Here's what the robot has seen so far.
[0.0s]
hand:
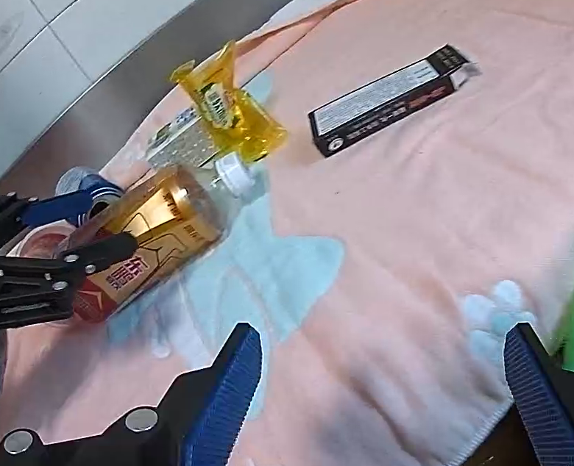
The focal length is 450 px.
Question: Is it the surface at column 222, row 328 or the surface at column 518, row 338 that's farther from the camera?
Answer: The surface at column 222, row 328

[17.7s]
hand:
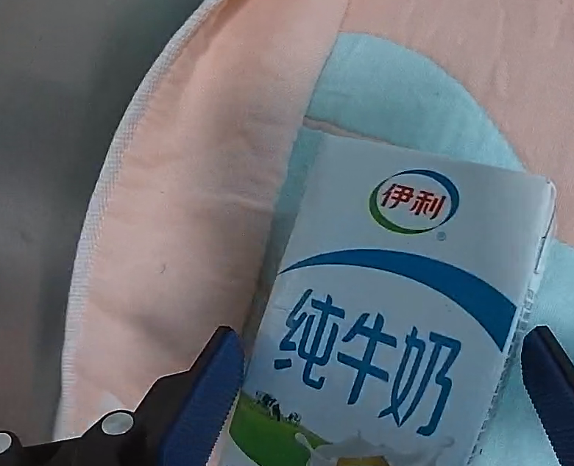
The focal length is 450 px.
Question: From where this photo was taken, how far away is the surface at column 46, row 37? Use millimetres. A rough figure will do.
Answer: Roughly 137 millimeters

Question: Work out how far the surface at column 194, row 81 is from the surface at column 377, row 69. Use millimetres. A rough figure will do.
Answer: Roughly 71 millimeters

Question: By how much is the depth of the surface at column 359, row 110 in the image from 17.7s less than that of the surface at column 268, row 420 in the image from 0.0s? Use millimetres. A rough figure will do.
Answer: 54 millimeters

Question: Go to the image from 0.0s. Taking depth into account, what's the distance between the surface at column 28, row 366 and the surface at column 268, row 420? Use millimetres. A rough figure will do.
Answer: Roughly 323 millimeters

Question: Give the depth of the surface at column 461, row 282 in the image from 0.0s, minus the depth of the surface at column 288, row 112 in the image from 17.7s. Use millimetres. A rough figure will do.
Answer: 38 millimeters

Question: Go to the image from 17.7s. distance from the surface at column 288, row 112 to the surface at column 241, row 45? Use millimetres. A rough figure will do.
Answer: Roughly 34 millimeters

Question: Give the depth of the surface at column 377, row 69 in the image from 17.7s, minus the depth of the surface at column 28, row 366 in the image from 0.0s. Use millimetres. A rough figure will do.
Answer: -236 millimeters

